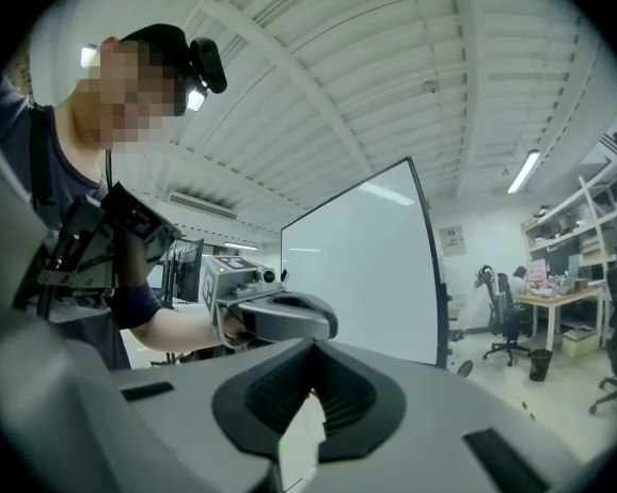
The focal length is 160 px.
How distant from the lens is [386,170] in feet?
2.364

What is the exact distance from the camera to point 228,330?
0.172 meters

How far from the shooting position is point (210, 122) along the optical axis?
143.2 cm

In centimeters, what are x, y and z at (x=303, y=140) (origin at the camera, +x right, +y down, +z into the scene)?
(-6.7, -135.3, 185.1)

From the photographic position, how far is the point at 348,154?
2074 mm

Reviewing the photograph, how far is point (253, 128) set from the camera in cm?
162.2

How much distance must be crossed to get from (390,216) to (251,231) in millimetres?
4508

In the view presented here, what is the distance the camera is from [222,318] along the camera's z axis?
0.555 feet

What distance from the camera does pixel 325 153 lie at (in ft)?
6.796

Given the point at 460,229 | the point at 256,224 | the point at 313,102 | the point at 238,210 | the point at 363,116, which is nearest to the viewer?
the point at 313,102

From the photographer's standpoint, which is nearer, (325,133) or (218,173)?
(325,133)

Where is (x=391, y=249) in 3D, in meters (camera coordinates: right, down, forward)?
(0.365, 0.010, 0.661)

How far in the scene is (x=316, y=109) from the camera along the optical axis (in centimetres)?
142.8

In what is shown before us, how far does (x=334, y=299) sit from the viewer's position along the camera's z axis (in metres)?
0.885

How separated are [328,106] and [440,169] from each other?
2.218m

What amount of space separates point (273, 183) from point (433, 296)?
280.6 centimetres

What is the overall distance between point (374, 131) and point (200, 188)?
3.031 meters

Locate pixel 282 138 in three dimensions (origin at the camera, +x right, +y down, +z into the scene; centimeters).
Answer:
(-33.2, -136.0, 180.6)

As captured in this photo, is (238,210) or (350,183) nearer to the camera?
(350,183)

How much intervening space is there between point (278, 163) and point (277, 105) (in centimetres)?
93.7

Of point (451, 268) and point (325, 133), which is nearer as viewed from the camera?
point (325, 133)

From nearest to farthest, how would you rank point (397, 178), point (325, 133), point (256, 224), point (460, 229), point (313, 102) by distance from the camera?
point (397, 178) < point (313, 102) < point (325, 133) < point (460, 229) < point (256, 224)

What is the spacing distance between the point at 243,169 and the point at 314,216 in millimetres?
1855
